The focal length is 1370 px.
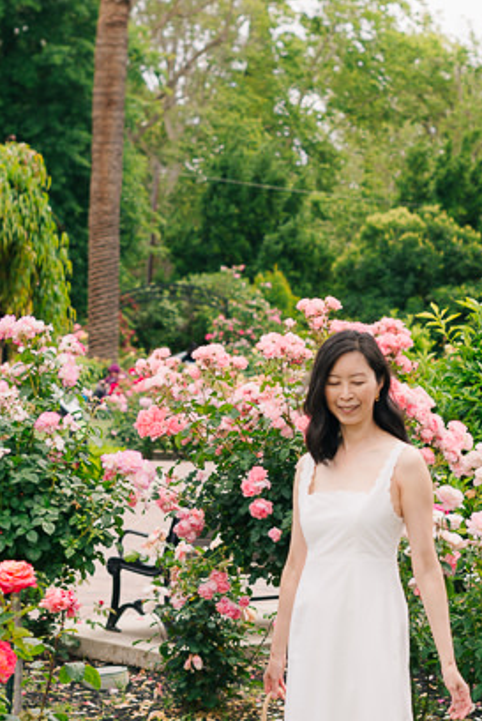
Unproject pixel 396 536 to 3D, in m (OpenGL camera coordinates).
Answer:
(0.37, -0.42, -3.31)

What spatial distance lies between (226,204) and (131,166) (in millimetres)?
3211

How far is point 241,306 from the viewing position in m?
18.6

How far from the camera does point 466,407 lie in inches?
251

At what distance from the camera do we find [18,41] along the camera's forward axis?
22916 millimetres

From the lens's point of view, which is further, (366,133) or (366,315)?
(366,133)

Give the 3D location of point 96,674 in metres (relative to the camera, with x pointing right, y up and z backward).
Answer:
(-0.35, -0.75, -3.29)

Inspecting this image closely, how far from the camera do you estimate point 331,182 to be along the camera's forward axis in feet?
117

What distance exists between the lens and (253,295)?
2232 cm

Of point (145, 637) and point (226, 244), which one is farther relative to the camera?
point (226, 244)

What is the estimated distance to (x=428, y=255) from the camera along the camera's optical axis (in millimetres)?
21823

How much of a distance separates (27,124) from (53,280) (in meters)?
8.09

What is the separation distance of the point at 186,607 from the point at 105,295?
11871 mm

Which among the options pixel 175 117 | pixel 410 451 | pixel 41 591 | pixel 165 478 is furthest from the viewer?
pixel 175 117

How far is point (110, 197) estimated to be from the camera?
17.0 metres

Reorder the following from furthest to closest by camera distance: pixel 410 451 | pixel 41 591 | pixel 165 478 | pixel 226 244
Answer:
pixel 226 244
pixel 165 478
pixel 41 591
pixel 410 451

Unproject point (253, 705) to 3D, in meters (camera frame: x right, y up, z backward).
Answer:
(0.05, -1.48, -5.90)

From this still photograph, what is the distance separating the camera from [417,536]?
10.7ft

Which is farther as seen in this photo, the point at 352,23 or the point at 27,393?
the point at 352,23

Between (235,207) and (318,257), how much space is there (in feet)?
8.01

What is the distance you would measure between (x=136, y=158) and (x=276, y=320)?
9.62m

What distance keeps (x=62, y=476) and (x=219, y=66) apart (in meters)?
30.1

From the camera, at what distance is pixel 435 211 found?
22615mm
